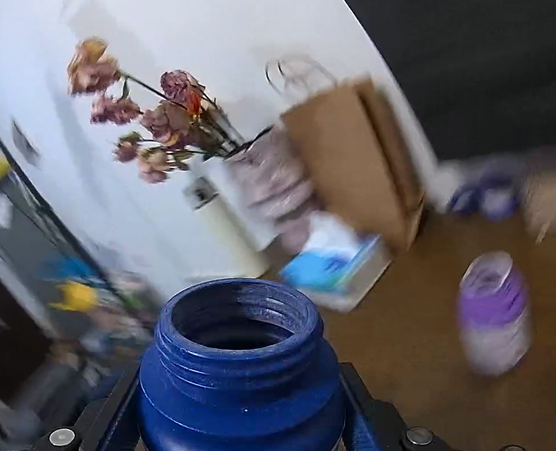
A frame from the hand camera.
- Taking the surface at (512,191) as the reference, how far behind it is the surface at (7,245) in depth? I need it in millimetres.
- The surface at (7,245) is farther by 1814 millimetres.
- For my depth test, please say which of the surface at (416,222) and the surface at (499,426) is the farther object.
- I think the surface at (416,222).
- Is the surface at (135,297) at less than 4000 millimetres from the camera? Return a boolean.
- True
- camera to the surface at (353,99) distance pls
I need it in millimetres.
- It's roughly 479 millimetres from the lens.
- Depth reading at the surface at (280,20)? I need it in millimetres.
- Depth: 527 millimetres.
